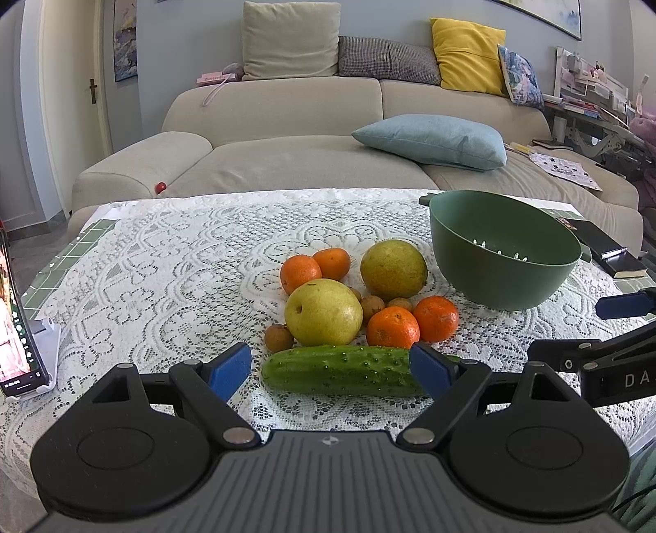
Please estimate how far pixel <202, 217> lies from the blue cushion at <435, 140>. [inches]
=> The actual distance between pixel <202, 217> and the blue cushion at <435, 140> is close to 25.0 inches.
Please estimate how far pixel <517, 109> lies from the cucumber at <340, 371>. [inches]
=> The actual distance between pixel <517, 109> and the cucumber at <340, 371> is close to 64.6 inches.
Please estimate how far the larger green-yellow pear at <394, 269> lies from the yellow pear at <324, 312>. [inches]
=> The actual distance between the larger green-yellow pear at <394, 269> and the yellow pear at <324, 312> is close to 3.7 inches.
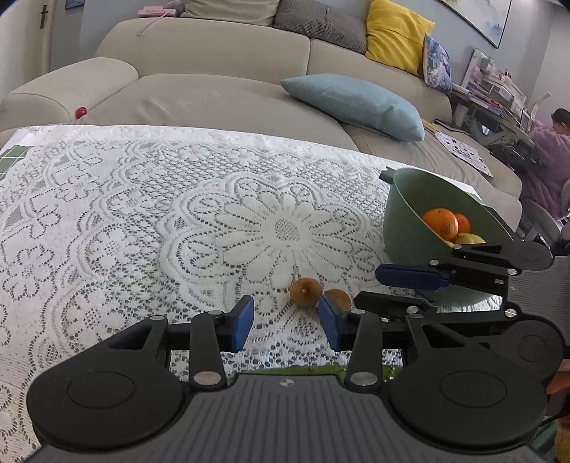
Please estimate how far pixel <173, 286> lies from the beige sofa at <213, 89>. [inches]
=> The actual distance between pixel <173, 286> and the beige sofa at <213, 89> is close to 26.1 inches.
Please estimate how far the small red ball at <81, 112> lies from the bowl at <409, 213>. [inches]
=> The actual distance between the small red ball at <81, 112> and the bowl at <409, 213> is close to 28.8 inches.
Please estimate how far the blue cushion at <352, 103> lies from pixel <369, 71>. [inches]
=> The actual distance between the blue cushion at <352, 103> and pixel <369, 71> is close to 26.0 inches.
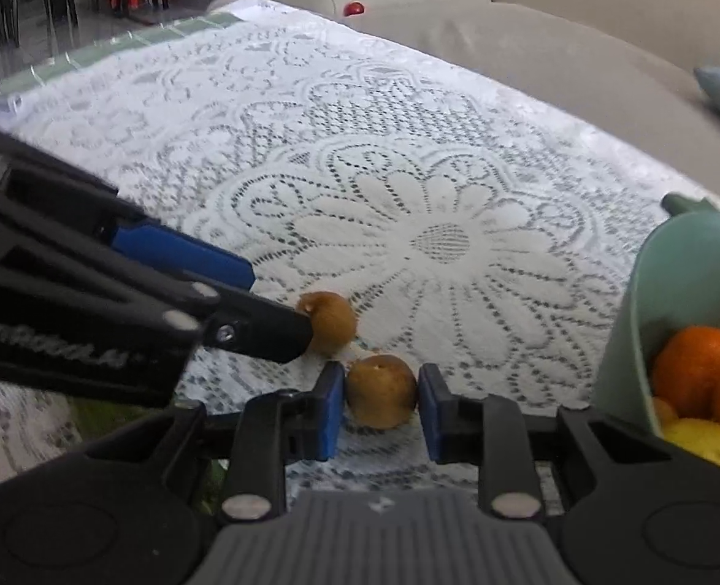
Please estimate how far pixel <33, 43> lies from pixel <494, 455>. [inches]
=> The actual distance between pixel <33, 43> and pixel <494, 455> is close to 120.5 inches.
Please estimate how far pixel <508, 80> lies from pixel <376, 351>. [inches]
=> The actual distance between pixel <508, 80> and pixel <376, 351> is close to 16.4 inches.
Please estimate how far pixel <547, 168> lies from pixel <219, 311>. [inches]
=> The actual distance between pixel <547, 168> and pixel <219, 311> is close to 11.2 inches.
